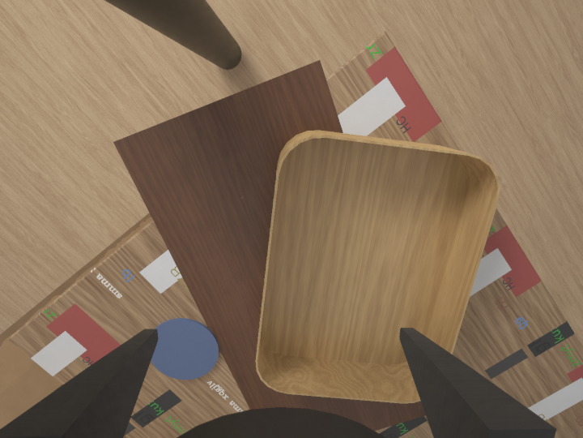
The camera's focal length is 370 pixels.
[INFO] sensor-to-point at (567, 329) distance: 478 millimeters
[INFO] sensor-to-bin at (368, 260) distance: 438 millimeters
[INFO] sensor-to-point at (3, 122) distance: 1163 millimeters
